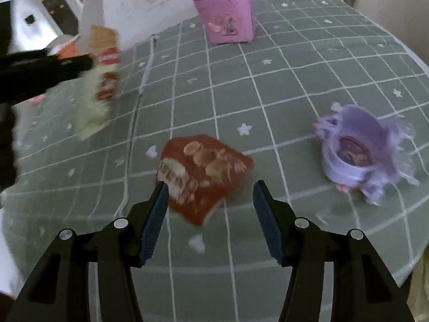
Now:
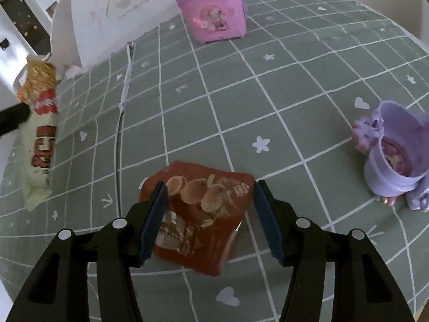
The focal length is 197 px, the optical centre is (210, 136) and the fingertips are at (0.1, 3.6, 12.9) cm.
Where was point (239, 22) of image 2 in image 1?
[247, 29]
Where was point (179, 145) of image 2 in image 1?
[182, 124]
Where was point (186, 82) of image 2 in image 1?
[196, 75]
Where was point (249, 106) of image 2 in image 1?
[241, 99]
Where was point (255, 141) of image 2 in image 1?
[240, 126]
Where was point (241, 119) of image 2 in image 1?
[233, 109]
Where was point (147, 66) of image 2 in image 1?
[166, 58]
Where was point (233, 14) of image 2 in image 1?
[242, 22]
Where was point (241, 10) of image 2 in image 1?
[250, 20]
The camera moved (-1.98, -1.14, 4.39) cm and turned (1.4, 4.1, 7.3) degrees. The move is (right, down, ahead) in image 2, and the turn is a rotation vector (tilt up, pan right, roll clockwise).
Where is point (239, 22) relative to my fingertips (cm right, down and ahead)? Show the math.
Same point in image 1: (247, 29)
Lens distortion: large, but it mostly cancels out here
Without the rotation = (247, 29) rotated by (-1.4, -4.1, -7.3) degrees = (219, 33)
Shift in x = 219 − 239 = -20 px
Pixels from centre = 219 − 210 = 9 px
Depth = (focal length × move right − pixels from centre × move ahead) / shift = (197 × (-1.98) − 9 × 4.39) / (-20) = (-390.06 − 39.51) / (-20) = -429.57 / (-20) = 21.5 cm
Right of the camera ≈ 3.6 cm
Down from the camera ≈ -14.3 cm
Offset = (right, down, depth) − fingertips = (3.6, -14.3, 21.5) − (0.1, 3.6, 12.9) = (3.5, -17.9, 8.6) cm
Between the fingers? no
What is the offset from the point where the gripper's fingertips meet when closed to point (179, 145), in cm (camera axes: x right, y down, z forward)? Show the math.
Same point in image 1: (182, 124)
Lens distortion: small
Without the rotation = (182, 124) rotated by (-1.4, -4.1, -7.3) degrees = (167, 133)
Shift in x = 167 − 179 = -12 px
Pixels from centre = 167 − 210 = -43 px
Depth = (focal length × move right − pixels from centre × move ahead) / shift = (197 × (-1.98) − (-43) × 4.39) / (-12) = (-390.06 − (-188.77)) / (-12) = -201.29 / (-12) = 16.8 cm
Right of the camera = (x − centre x) × depth / focal length = (179 − 210) × 16.8 / 197 = -2.6 cm
Down from the camera = (y − centre y) × depth / focal length = (145 − 136) × 16.8 / 197 = 0.8 cm
Offset = (right, down, depth) − fingertips = (-2.6, 0.8, 16.8) − (0.1, 3.6, 12.9) = (-2.7, -2.8, 3.9) cm
Between the fingers? no
